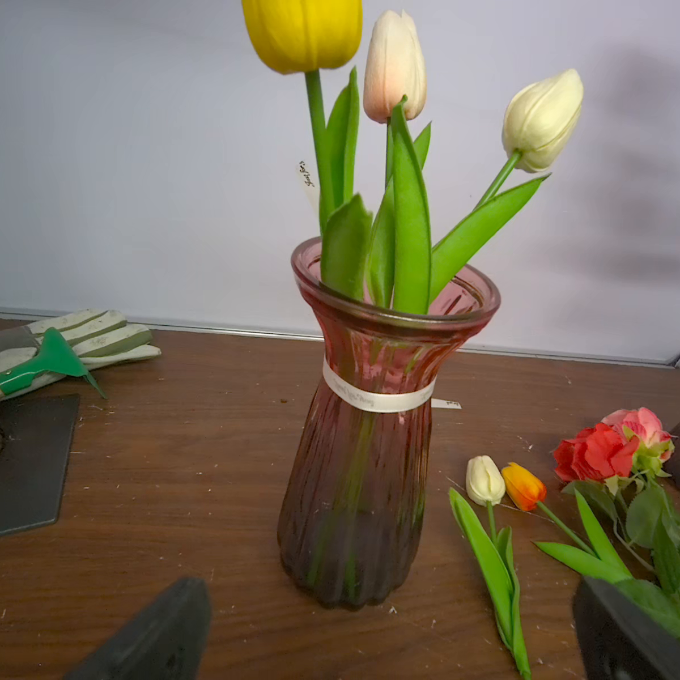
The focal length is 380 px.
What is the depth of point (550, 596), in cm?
31.0
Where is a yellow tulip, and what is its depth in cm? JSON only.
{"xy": [304, 34], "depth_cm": 10.9}
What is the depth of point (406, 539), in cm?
24.5
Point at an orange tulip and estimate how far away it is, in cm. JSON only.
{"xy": [527, 489], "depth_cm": 36.5}
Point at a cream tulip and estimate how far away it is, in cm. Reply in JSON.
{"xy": [542, 109], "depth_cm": 18.6}
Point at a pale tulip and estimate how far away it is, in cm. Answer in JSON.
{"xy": [485, 487], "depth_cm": 35.5}
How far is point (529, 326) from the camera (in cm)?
63.6
